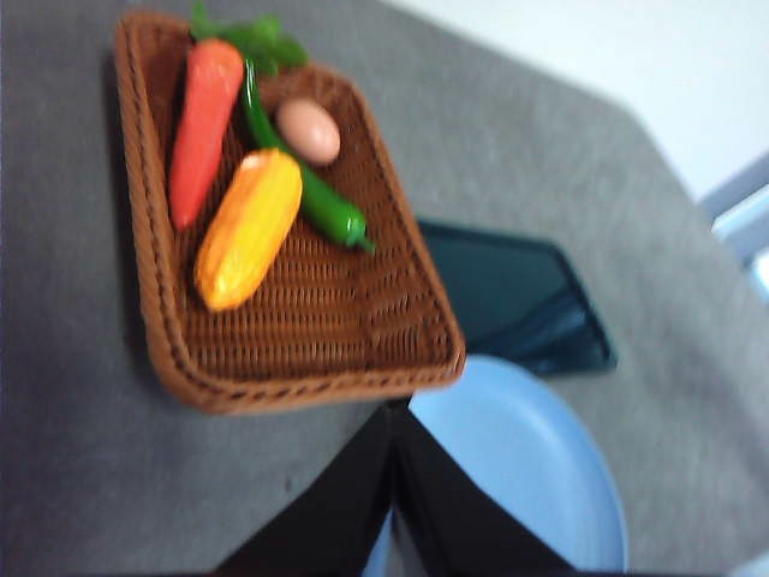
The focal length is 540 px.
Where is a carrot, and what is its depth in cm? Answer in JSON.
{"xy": [200, 126], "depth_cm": 36.5}
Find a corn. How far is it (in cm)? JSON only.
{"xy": [249, 227], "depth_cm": 33.1}
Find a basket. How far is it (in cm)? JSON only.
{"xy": [315, 361], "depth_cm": 36.3}
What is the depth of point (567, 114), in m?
0.92
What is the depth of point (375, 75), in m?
0.64
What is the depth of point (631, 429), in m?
0.53
